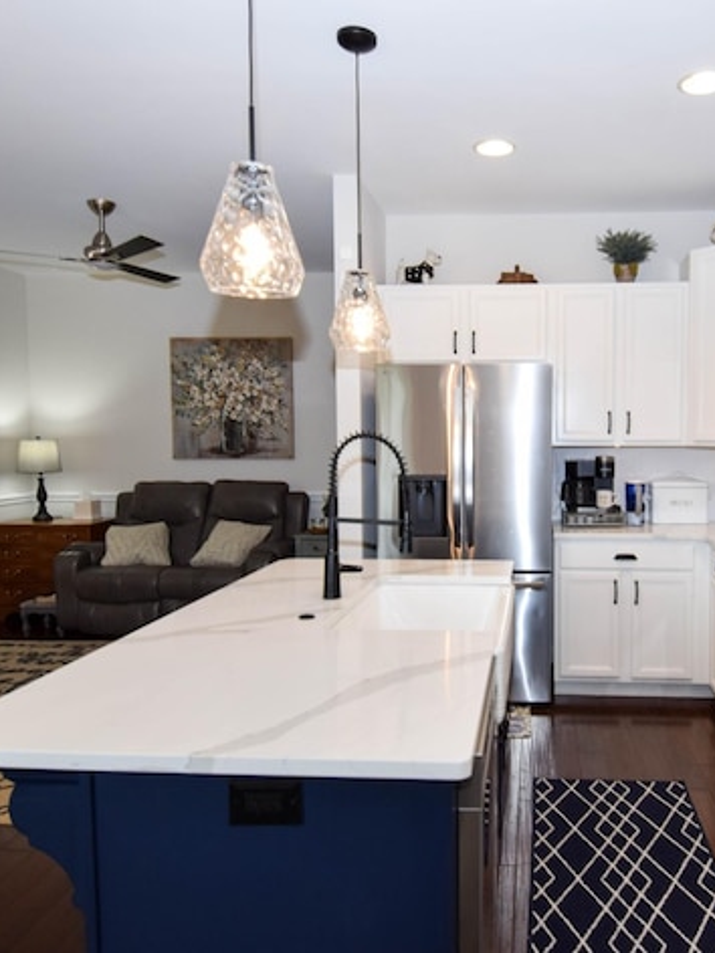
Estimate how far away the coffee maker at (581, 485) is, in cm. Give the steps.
Edge pixels: (574, 459), (575, 512)
Actual span ≈ 30.5 cm
Apparent span = √((575 − 574)² + (512 − 459)²) = 53 px
Focal length ≈ 770 px
Distance from the camera = focal length × actual span / apparent span = 770 × 30.5 / 53 = 443.1 cm
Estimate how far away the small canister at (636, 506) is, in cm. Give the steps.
Edge pixels: (638, 481), (638, 526)
Actual span ≈ 25.7 cm
Apparent span = 526 − 481 = 45 px
Distance from the camera = focal length × actual span / apparent span = 770 × 25.7 / 45 = 439.8 cm
